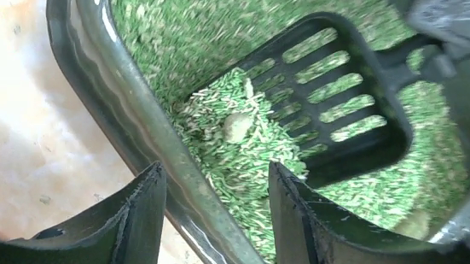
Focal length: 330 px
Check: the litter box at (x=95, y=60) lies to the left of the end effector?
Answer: yes
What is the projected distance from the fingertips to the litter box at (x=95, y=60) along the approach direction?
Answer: 47mm
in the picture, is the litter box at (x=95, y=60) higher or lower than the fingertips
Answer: higher
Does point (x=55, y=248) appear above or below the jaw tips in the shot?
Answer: below
